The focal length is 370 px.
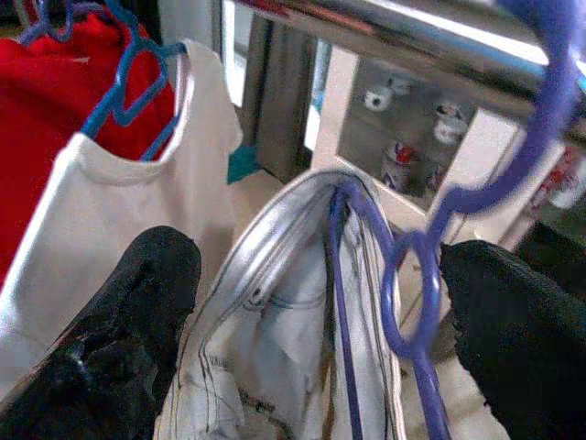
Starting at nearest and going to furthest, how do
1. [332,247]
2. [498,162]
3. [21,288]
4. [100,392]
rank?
[100,392] → [21,288] → [332,247] → [498,162]

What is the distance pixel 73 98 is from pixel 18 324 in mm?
179

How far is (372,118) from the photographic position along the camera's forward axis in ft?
2.629

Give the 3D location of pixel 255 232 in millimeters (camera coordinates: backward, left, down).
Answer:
(-269, 28, 11)

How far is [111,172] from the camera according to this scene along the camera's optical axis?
0.218 metres

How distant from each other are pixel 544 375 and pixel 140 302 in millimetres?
75

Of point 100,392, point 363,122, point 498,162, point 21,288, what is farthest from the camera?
point 363,122

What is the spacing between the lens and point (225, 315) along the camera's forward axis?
0.917 feet

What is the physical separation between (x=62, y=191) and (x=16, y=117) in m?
0.122

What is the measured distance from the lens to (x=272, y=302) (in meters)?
0.312

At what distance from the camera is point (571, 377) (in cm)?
6.2

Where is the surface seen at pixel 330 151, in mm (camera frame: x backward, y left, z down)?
(-828, -79, -144)

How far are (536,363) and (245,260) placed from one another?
219 millimetres

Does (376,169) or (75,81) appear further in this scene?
(376,169)

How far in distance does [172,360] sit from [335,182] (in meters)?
0.183

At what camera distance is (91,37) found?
344mm

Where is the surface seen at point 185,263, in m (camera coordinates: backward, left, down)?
(-0.093, 0.027, 0.011)

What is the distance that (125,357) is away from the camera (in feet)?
0.207

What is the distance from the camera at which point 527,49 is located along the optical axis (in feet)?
0.237

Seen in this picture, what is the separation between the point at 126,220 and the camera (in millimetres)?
247

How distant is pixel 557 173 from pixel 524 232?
117mm

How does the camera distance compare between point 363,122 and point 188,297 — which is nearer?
point 188,297

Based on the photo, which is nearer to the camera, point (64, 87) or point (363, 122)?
point (64, 87)
